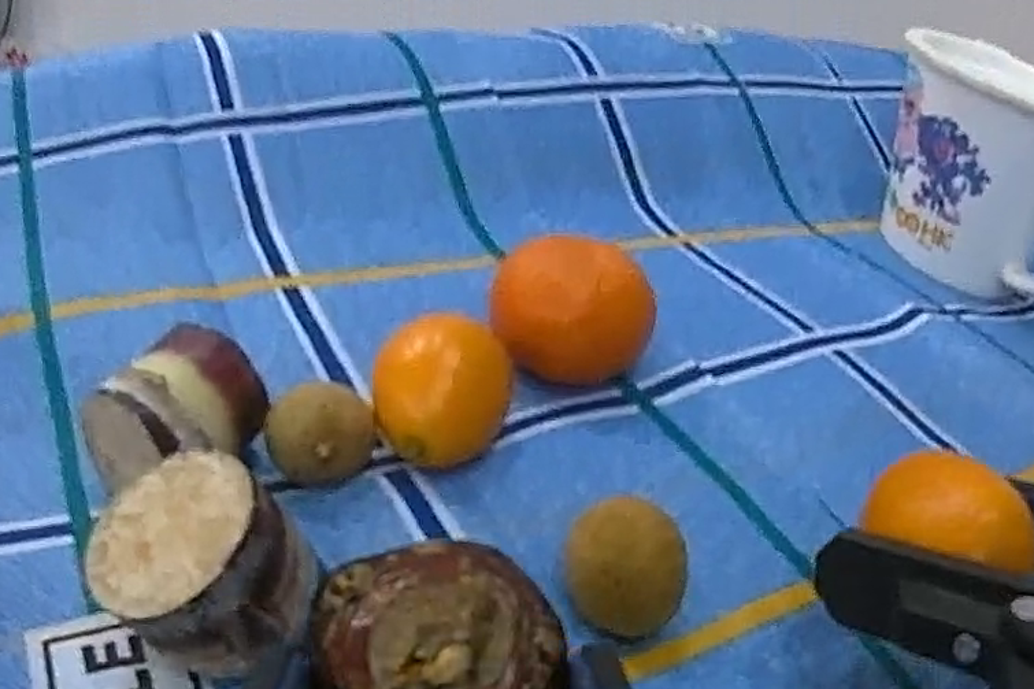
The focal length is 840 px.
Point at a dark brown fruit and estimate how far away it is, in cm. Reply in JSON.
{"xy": [441, 649], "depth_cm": 11.2}
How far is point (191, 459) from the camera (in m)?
0.152
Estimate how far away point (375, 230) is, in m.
0.284
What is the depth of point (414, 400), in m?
0.197
